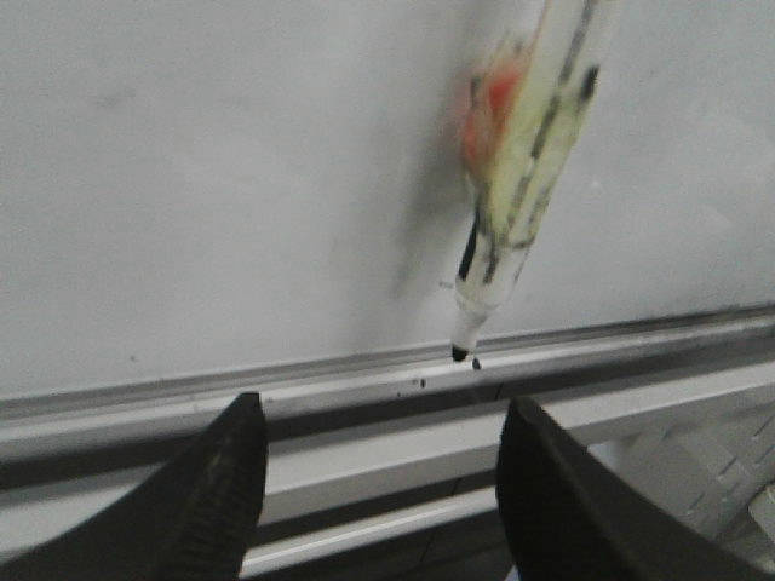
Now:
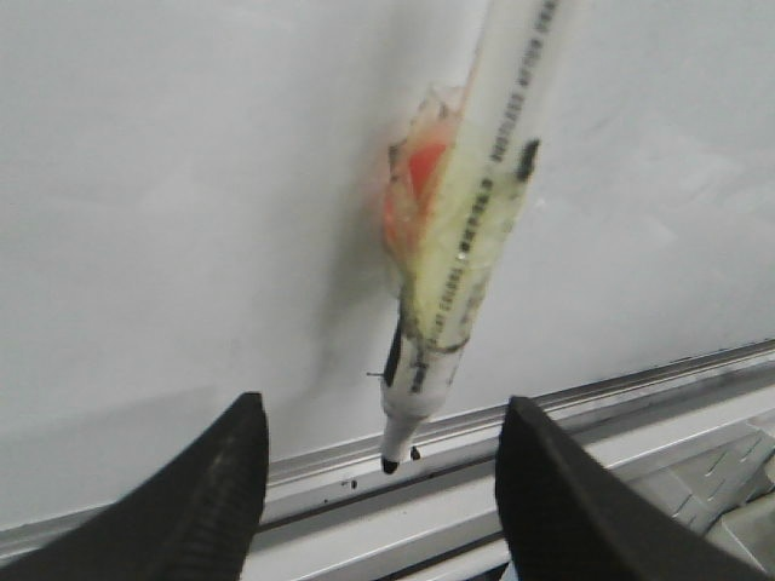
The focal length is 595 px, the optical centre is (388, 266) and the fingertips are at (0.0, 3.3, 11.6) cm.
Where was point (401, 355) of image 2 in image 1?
[475, 252]
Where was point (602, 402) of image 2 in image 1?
[650, 339]
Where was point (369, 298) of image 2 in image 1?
[445, 215]
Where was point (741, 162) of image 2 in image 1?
out of view
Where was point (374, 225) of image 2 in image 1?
[455, 146]
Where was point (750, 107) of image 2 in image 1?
out of view
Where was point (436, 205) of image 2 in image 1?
[511, 121]
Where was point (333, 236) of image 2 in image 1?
[420, 156]
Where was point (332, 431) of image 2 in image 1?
[407, 333]
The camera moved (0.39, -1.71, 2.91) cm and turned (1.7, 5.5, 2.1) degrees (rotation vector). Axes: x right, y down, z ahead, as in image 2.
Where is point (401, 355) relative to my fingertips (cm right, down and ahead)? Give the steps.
In image 1: (475, 252)
Lens distortion: small
Without the rotation = (475, 252) rotated by (-1.7, -5.5, -2.1) degrees = (417, 268)
Shift in y = 268 - 355 = -87 px
Pixels from centre = 268 - 266 = 2 px
Depth = (focal length * move down - pixels from centre * move ahead) / shift = (595 * (-1.71) - 2 * 2.91) / (-87) = (-1017.45 - 5.82) / (-87) = -1023.27 / (-87) = 11.8 cm
Right of the camera = (x - centre x) * depth / focal length = (401 - 388) * 11.8 / 595 = 0.3 cm
Down from the camera = (y - centre y) * depth / focal length = (355 - 266) * 11.8 / 595 = 1.8 cm
From the fingertips = (right, down, depth) - fingertips = (0.3, 1.8, 11.8) - (0.0, 3.3, 11.6) = (0.3, -1.5, 0.2) cm
Between the fingers? maybe
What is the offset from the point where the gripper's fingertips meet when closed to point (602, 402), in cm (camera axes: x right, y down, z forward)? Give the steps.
In image 1: (650, 339)
Lens distortion: small
Without the rotation = (650, 339) rotated by (-1.7, -5.5, -2.1) degrees = (588, 346)
Shift in y = 346 - 402 = -56 px
Pixels from centre = 346 - 266 = 80 px
Depth = (focal length * move down - pixels from centre * move ahead) / shift = (595 * (-1.71) - 80 * 2.91) / (-56) = (-1017.45 - 232.8) / (-56) = -1250.25 / (-56) = 22.3 cm
Right of the camera = (x - centre x) * depth / focal length = (602 - 388) * 22.3 / 595 = 8.0 cm
Down from the camera = (y - centre y) * depth / focal length = (402 - 266) * 22.3 / 595 = 5.1 cm
From the fingertips = (right, down, depth) - fingertips = (8.0, 5.1, 22.3) - (0.0, 3.3, 11.6) = (8.0, 1.8, 10.7) cm
Between the fingers? no
